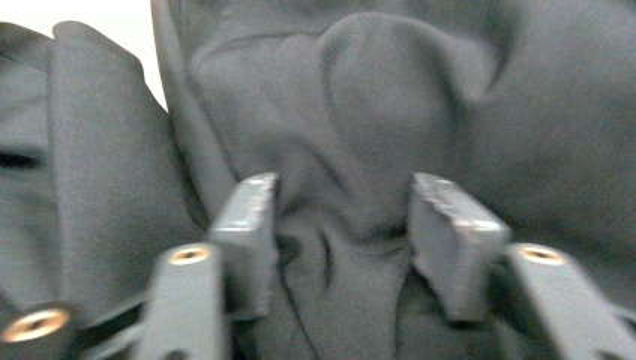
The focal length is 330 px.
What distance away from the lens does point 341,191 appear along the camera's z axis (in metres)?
0.146

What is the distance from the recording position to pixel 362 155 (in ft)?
0.479

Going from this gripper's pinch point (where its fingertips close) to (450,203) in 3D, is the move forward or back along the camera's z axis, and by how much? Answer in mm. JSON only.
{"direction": "back", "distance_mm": 26}

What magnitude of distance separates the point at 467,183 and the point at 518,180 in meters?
0.018

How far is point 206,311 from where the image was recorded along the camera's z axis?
5.5cm

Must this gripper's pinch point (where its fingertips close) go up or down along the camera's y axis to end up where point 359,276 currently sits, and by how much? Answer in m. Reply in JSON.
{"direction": "down", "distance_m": 0.030}

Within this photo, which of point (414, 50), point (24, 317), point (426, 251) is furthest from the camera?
point (414, 50)

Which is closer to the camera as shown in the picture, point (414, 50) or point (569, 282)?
point (569, 282)

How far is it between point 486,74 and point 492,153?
0.107 ft

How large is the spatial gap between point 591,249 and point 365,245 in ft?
0.257

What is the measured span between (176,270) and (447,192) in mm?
73

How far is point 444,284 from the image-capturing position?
0.270 feet

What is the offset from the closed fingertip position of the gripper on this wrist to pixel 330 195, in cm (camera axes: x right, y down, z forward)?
(-0.3, 0.1, 3.5)

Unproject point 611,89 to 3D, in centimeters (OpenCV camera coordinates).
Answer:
(9.6, -3.0, 10.6)

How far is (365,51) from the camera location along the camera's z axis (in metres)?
0.144

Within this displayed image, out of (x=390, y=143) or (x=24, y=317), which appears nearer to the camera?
(x=24, y=317)

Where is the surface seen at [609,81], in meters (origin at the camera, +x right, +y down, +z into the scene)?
(0.096, -0.032, 0.106)

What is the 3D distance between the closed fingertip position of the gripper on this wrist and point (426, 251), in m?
0.033

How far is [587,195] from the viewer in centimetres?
11.1

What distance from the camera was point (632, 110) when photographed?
0.102 m

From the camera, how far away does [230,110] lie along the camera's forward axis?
16.4 cm

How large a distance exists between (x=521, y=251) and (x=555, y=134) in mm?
68

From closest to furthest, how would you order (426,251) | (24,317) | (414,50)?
(24,317), (426,251), (414,50)

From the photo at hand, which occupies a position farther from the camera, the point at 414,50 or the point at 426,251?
the point at 414,50

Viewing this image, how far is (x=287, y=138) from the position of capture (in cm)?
15.5

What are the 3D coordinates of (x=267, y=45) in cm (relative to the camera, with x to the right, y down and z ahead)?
(-2.6, -7.0, 16.9)
